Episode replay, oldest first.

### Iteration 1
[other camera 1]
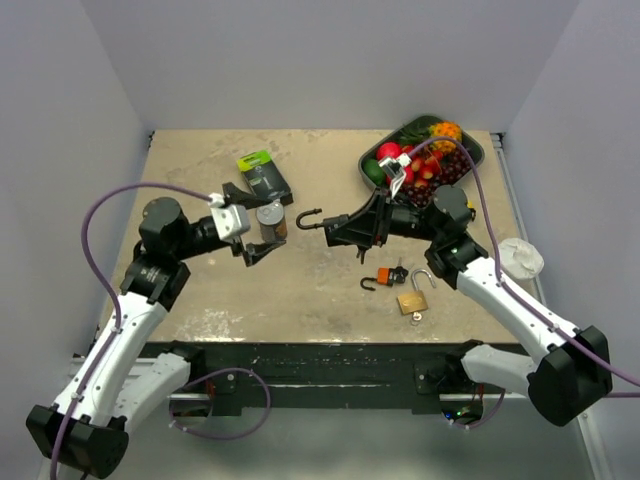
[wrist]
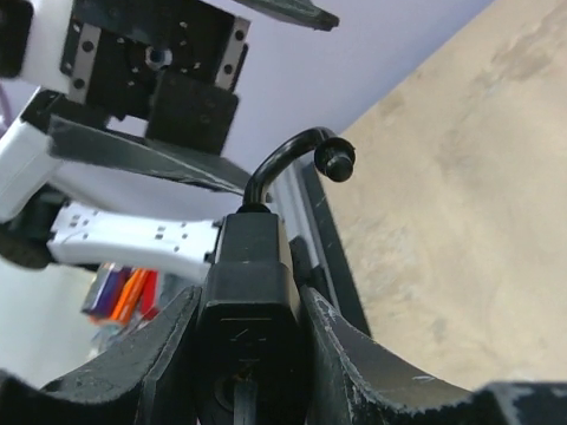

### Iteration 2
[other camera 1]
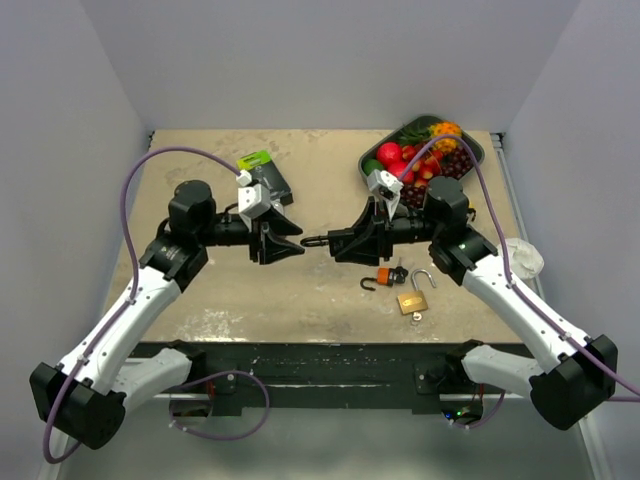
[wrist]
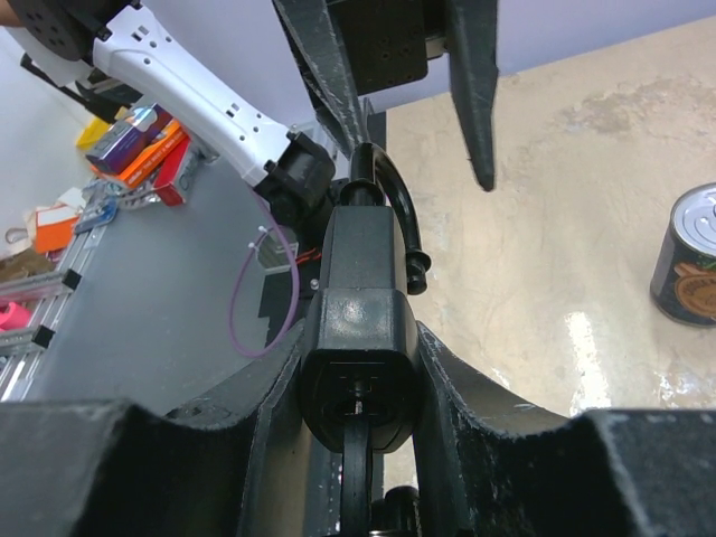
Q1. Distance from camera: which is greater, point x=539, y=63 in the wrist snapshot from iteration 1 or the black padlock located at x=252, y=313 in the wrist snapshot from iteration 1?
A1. Point x=539, y=63 in the wrist snapshot from iteration 1

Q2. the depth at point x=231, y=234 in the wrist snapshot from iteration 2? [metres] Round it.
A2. 0.67 m

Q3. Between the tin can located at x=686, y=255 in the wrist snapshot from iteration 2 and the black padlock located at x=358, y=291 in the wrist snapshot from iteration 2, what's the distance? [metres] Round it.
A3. 0.34 m

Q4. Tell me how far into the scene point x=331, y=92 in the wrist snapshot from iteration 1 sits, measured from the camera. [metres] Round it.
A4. 0.76 m

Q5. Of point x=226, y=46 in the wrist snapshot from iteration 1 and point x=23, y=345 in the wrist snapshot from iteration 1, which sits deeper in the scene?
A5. Point x=23, y=345 in the wrist snapshot from iteration 1

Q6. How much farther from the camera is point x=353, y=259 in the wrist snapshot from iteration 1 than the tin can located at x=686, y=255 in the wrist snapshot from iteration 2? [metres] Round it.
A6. 0.26 m

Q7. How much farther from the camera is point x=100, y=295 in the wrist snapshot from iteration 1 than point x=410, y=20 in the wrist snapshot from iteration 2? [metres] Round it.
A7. 0.63 m

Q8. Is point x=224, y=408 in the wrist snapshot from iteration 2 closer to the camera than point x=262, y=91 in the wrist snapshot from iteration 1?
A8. Yes

